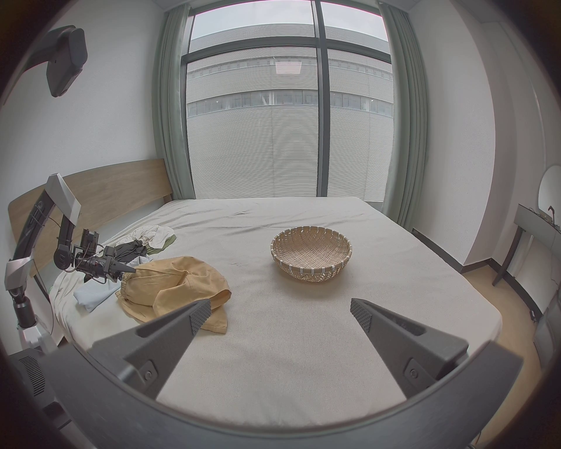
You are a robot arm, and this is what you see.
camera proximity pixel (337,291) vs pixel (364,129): pixel (337,291)
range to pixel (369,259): 20.4 inches
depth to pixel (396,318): 2.2 inches
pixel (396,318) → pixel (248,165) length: 61.4 inches
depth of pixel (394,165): 46.6 inches
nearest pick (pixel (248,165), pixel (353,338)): pixel (353,338)
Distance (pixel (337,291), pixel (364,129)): 58.1 inches
